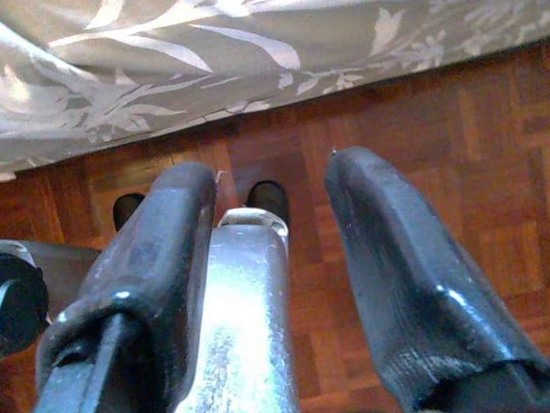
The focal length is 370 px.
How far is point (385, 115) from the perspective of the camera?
2.156 ft

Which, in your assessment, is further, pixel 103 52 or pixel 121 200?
pixel 121 200

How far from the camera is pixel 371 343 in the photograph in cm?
7.4

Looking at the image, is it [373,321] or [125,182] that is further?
[125,182]

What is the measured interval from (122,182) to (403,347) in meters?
0.691

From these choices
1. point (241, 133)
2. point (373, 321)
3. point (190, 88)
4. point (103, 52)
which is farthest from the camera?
point (241, 133)

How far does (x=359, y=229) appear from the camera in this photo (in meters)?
0.078

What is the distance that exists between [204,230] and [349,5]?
276 mm

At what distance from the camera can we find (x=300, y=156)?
0.673 meters

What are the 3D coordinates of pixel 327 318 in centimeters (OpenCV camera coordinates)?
(10.2, 21.9, 72.6)

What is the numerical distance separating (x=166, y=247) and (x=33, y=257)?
0.331 m

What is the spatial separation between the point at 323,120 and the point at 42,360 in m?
0.635

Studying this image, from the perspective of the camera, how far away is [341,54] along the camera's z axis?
14.19 inches

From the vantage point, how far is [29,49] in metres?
0.251

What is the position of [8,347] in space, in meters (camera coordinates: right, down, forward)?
(-0.198, 0.105, 0.272)

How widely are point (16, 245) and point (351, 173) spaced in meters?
0.341

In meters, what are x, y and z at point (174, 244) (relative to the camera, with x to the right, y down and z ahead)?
(-0.017, 0.006, 0.061)

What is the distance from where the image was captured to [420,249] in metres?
0.060

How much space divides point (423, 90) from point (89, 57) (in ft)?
1.850

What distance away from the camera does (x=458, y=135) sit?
26.39 inches

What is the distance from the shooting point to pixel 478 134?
26.44 inches

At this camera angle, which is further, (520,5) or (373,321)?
(520,5)

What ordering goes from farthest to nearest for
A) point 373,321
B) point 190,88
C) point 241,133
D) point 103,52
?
point 241,133 → point 190,88 → point 103,52 → point 373,321
